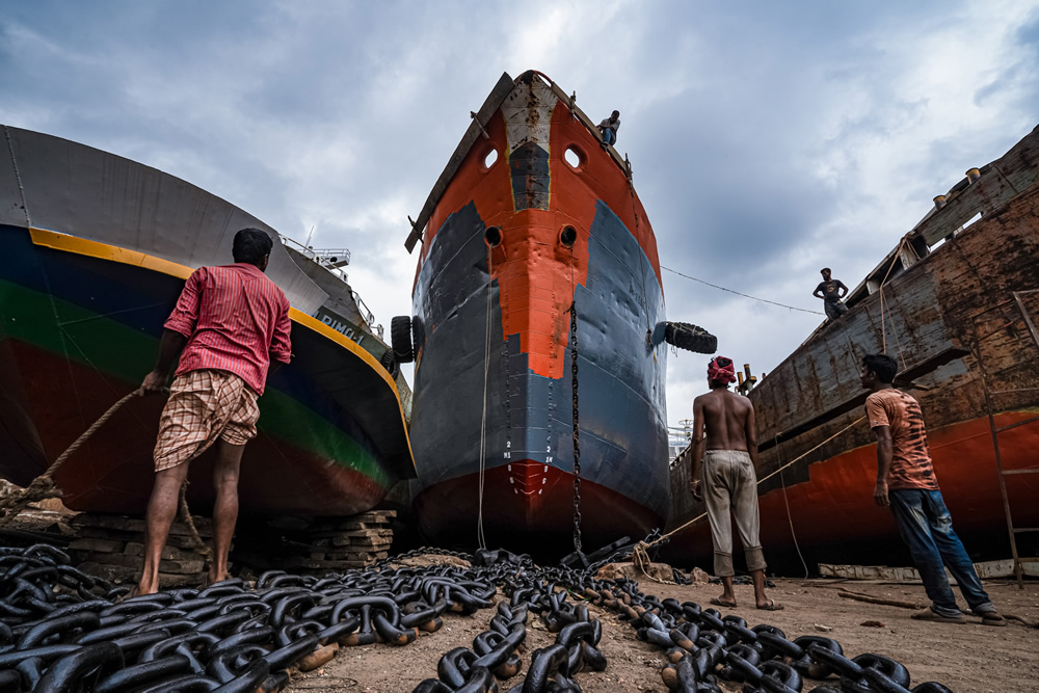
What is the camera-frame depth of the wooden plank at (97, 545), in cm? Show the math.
Edges: (69, 542), (123, 547)
True size parallel to the image plane ~ 37.4 cm
Size in pixels = sqrt((123 - 69)**2 + (547 - 542)**2) = 54 px
Focal length ~ 480 px
Depth = focal length * true size / size in pixels = 480 * 37.4 / 54 = 332.4 cm
